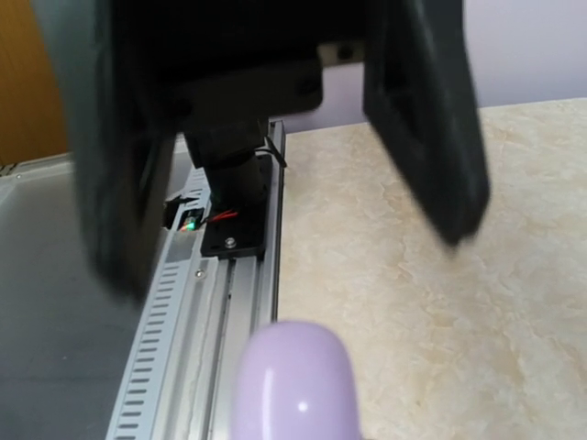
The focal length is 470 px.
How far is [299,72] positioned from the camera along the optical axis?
0.133 m

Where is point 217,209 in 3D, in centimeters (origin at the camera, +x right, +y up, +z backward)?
(-8.3, 1.3, -54.0)

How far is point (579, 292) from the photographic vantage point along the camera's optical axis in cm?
36.4

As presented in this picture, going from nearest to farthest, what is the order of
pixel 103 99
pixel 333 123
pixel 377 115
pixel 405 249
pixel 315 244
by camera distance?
pixel 103 99 → pixel 377 115 → pixel 405 249 → pixel 315 244 → pixel 333 123

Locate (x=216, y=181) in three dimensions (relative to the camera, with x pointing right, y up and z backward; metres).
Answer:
(-0.080, 0.043, -0.517)

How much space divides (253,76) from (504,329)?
1.036 ft

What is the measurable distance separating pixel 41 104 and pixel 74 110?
1.196 m

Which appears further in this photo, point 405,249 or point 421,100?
point 405,249

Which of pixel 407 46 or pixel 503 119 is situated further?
pixel 503 119

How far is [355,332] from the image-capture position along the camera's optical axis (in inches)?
15.04

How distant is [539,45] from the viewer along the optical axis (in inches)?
25.47

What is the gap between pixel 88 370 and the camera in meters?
0.392

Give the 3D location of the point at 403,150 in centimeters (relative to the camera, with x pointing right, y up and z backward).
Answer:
(2.7, 1.6, -10.7)

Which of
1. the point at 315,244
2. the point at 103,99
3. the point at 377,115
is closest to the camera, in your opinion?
the point at 103,99

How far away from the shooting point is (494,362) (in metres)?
0.331

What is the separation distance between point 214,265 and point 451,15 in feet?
1.377

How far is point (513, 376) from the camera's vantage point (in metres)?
0.318

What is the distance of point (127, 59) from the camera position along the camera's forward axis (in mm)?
98

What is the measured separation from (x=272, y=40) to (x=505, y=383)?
0.302 meters

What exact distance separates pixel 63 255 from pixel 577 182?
61.6cm

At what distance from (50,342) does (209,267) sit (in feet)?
0.586

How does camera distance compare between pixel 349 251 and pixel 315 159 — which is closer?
pixel 349 251

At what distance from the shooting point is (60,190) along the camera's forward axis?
68.6 centimetres
